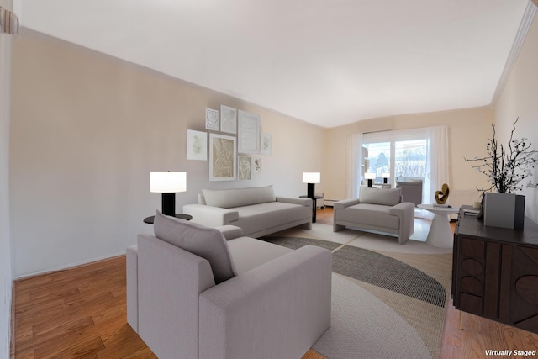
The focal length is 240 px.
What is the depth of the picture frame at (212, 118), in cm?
390.4
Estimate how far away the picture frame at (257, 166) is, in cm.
478.5
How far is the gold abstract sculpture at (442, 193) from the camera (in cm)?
346.9
